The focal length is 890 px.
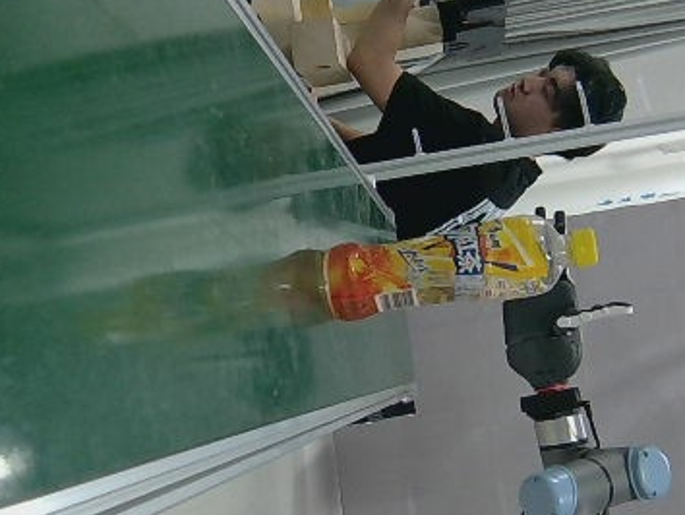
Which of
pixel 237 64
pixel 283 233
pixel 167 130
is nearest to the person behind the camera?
pixel 167 130

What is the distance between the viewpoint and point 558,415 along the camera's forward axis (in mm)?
1276

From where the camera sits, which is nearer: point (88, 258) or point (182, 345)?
point (88, 258)

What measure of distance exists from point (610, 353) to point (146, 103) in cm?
140.7

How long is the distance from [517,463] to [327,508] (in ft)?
1.207

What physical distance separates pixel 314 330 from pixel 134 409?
1.211 ft

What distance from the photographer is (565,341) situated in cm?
130.9

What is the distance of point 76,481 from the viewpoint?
25.3cm

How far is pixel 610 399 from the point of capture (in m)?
1.616

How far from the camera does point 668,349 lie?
161.1cm

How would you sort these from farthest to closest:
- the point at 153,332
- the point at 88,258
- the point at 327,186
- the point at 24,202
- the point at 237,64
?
the point at 327,186 > the point at 237,64 > the point at 153,332 > the point at 88,258 > the point at 24,202

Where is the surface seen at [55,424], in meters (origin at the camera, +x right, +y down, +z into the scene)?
(-0.080, 0.046, 0.245)

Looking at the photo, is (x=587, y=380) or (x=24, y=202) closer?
(x=24, y=202)

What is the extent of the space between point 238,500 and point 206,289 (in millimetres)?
724

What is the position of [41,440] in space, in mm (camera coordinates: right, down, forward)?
(-81, 49, 236)

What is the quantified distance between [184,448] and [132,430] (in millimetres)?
50

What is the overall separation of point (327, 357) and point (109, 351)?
1.393ft

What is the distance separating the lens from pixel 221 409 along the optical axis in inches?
15.79

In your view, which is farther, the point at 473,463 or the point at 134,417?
the point at 473,463

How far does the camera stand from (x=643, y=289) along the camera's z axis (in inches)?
64.36

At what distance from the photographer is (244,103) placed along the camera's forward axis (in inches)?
21.19

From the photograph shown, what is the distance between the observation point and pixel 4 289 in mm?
229

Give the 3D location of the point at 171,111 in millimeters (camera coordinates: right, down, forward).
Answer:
(-75, -64, 394)
